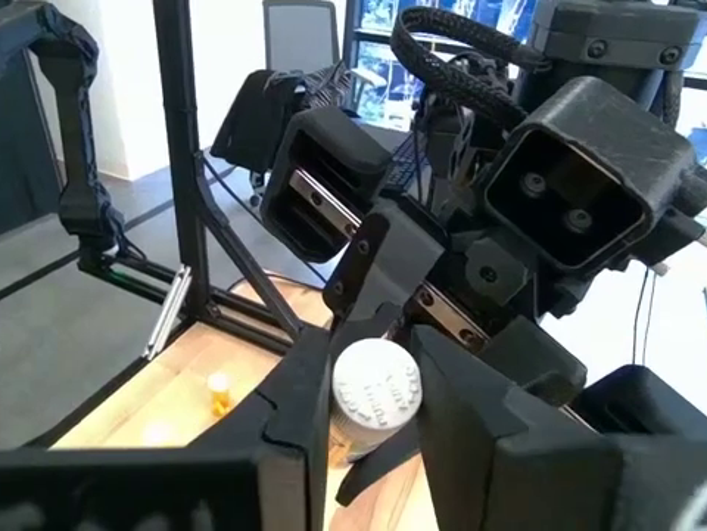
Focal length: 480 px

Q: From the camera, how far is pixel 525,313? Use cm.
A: 17.1 cm
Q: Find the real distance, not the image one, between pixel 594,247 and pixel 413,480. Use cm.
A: 50.0 cm
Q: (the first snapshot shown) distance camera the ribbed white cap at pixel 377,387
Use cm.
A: 8.8 cm
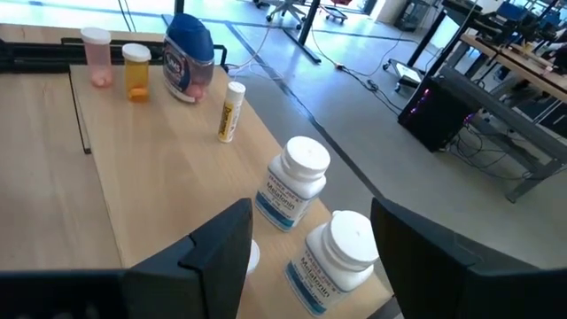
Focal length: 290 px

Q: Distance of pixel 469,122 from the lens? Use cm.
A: 258.5 cm
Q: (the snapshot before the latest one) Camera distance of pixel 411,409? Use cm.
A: 9.0 cm
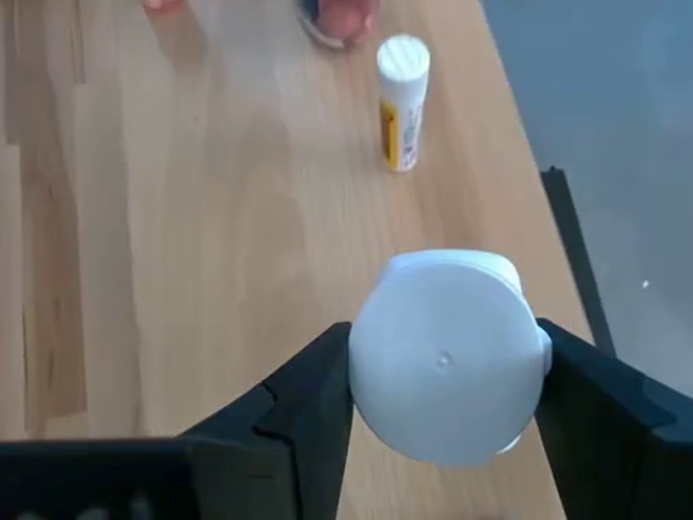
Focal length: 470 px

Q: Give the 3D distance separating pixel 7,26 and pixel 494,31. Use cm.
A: 132.2 cm
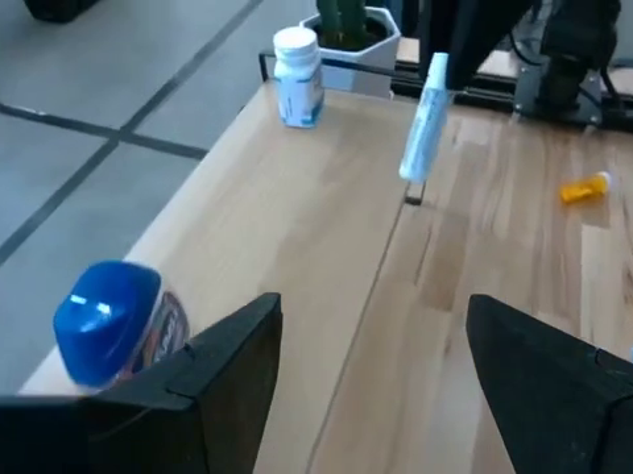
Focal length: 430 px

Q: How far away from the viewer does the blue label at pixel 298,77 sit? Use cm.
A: 39.3 cm
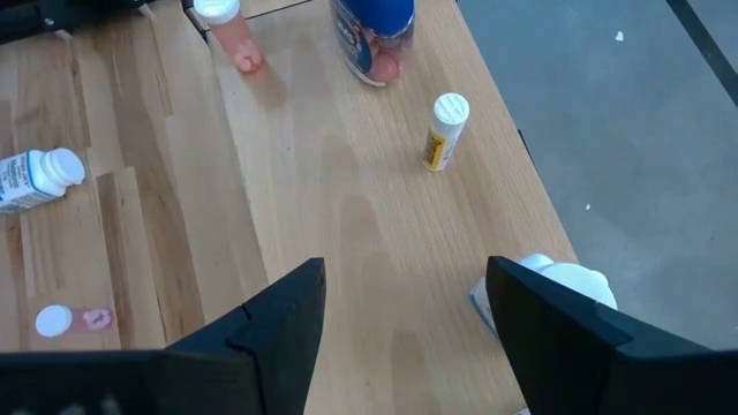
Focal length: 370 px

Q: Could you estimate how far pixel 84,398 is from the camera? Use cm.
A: 3.6 cm
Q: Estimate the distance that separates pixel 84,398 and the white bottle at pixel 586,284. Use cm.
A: 16.6 cm
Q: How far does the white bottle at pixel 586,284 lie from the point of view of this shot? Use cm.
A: 15.5 cm
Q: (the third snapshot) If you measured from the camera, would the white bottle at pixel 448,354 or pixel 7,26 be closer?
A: The white bottle at pixel 448,354
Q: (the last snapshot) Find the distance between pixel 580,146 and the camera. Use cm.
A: 131.8 cm
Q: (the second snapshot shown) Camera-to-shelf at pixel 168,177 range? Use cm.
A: 27.6 cm
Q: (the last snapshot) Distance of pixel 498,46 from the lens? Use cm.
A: 143.4 cm
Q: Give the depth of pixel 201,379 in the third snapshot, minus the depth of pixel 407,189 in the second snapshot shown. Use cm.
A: -184.0 cm
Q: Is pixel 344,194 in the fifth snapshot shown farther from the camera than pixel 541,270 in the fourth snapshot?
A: No
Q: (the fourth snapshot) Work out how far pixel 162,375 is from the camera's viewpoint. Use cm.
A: 6.6 cm
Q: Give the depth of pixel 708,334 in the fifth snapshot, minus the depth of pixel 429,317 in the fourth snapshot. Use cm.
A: 69.5 cm
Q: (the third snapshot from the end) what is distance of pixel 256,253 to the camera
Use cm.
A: 21.9 cm
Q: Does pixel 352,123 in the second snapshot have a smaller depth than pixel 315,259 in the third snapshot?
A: No
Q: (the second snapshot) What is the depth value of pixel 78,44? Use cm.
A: 58.5 cm
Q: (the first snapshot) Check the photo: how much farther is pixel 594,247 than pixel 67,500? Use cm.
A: 13.0 cm
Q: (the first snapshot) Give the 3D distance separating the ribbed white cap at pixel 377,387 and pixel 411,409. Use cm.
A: 0.8 cm
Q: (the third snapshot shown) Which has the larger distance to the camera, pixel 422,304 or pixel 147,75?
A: Pixel 147,75
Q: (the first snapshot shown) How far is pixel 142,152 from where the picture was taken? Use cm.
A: 285.7 cm
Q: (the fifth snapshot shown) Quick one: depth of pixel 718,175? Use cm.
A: 127.5 cm
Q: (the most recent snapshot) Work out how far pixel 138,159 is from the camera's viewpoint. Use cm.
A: 42.7 cm
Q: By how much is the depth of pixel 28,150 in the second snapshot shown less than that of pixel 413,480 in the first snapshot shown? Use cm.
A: 17.9 cm
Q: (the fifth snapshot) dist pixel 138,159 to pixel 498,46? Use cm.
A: 137.5 cm
